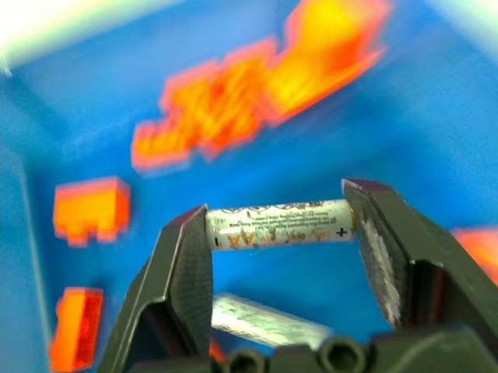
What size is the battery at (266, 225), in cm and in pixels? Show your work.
Physical span ≈ 4.6 cm
Edge pixels: (207, 230), (352, 219)
Apparent span = √((352 − 207)² + (230 − 219)²) = 145 px
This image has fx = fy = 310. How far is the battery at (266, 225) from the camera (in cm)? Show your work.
Depth = focal length × physical span / apparent span = 310 × 4.6 / 145 = 9.8 cm
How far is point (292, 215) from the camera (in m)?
0.10
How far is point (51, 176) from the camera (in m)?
0.17
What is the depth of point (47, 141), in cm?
18.0
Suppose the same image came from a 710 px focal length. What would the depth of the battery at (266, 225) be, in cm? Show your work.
Depth = focal length × physical span / apparent span = 710 × 4.6 / 145 = 22.5 cm
